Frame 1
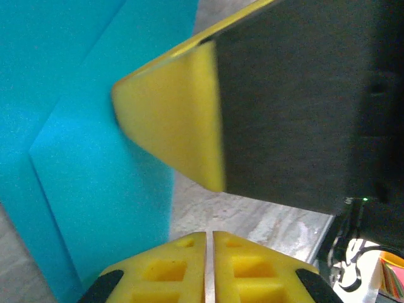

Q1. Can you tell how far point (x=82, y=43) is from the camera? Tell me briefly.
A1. The range from the camera to point (x=82, y=43) is 69 mm.

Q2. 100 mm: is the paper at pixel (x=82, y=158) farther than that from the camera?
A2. no

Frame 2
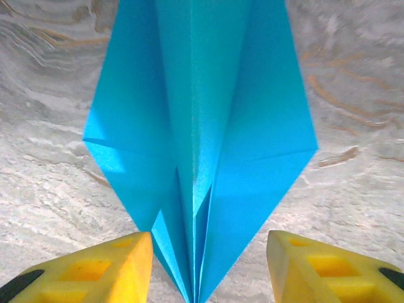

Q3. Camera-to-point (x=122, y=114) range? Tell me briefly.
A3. Looking through the camera, point (x=122, y=114) is about 112 mm away.

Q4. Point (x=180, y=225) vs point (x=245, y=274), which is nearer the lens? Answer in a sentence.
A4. From the camera's viewpoint, the closer of point (x=180, y=225) and point (x=245, y=274) is point (x=180, y=225).

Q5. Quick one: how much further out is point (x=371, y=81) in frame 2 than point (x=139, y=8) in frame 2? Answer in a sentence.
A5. From the camera, point (x=371, y=81) in frame 2 is more distant than point (x=139, y=8) in frame 2 by 23 mm.

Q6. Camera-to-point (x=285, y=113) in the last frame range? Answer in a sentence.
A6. As far as I can tell, point (x=285, y=113) in the last frame is 125 mm from the camera.

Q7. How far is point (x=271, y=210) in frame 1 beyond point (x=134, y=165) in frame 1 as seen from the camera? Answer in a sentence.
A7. The front-to-back separation from point (x=134, y=165) in frame 1 back to point (x=271, y=210) in frame 1 is 78 mm.

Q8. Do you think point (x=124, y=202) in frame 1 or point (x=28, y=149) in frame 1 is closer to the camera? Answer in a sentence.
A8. Between point (x=124, y=202) in frame 1 and point (x=28, y=149) in frame 1, the lens is nearest to point (x=28, y=149) in frame 1.

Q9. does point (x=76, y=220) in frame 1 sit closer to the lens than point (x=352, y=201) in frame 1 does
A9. yes

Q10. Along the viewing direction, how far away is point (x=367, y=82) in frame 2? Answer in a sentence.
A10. Point (x=367, y=82) in frame 2 has a depth from the camera of 133 mm.

